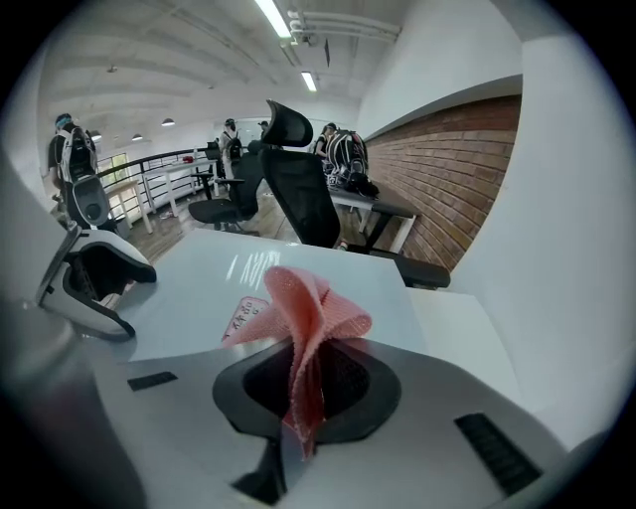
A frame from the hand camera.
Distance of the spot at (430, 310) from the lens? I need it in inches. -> Depth: 8.6 in.
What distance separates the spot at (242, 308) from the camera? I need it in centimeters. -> Approximately 12.7 cm.
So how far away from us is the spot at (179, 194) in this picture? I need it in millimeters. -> Looks like 2494 mm.
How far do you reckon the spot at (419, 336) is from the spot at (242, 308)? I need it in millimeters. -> Roughly 172 mm.
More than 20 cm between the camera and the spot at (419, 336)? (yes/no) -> No
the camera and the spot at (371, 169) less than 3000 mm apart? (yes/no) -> Yes
